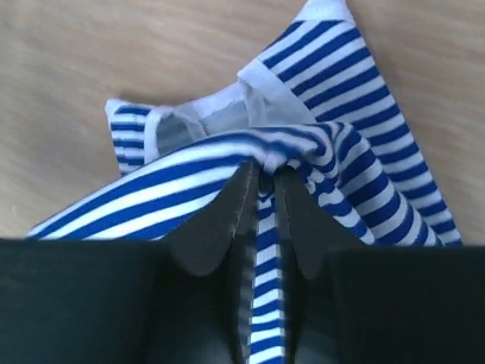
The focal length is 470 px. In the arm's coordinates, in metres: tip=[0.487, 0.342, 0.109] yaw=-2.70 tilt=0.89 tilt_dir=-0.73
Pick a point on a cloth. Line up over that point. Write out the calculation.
Cloth: pixel (312, 106)
Where the gripper would land: (270, 170)
Error right in the picture ~ -0.009 m (as if seen from straight overhead; perspective puts the point's pixel right of the landing spot)
Error up in the picture ~ 0.019 m
Picture right, in the arm's axes = (cos(yaw), sin(yaw)) = (cos(-2.70), sin(-2.70)) = (-0.904, -0.427)
Picture up, in the arm's axes = (-sin(yaw), cos(yaw)) = (0.427, -0.904)
Move = error right * picture right + error up * picture up = -0.009 * (-0.904, -0.427) + 0.019 * (0.427, -0.904) = (0.016, -0.013) m
New position = tip + move = (0.487, 0.342) + (0.016, -0.013) = (0.503, 0.329) m
Distance to move = sqrt(0.016**2 + (-0.013)**2) = 0.021 m
Lined up before the move (within 0.02 m)? 0.021 >= 0.02, so no
